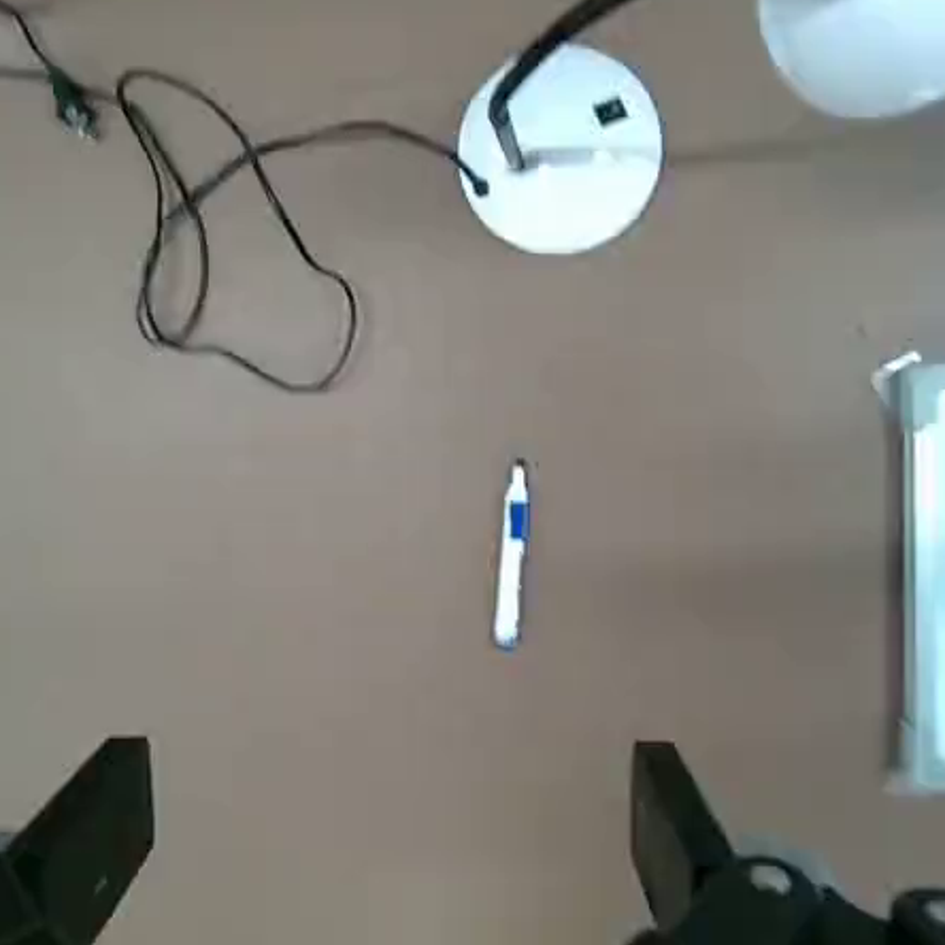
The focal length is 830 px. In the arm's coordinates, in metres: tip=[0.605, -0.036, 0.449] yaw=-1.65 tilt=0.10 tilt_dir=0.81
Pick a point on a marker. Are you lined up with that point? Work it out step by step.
Marker: pixel (518, 494)
Spot straight below the gripper: (485, 515)
Offset right in the image ≈ 0.023 m
Offset up in the image ≈ 0.015 m
Image right, in the arm's axes = (cos(yaw), sin(yaw)) = (cos(-1.65), sin(-1.65)) = (-0.079, -0.997)
Image up, in the arm's axes = (-sin(yaw), cos(yaw)) = (0.997, -0.079)
Move = offset right × image right + offset up × image up = 0.023 × (-0.079, -0.997) + 0.015 × (0.997, -0.079) = (0.013, -0.024) m
New position = tip + move = (0.605, -0.036) + (0.013, -0.024) = (0.618, -0.060) m
Length of the move = √(0.013² + (-0.024)²) = 0.027 m
Lined up (within 0.02 m)? 0.027 ≥ 0.02, so no
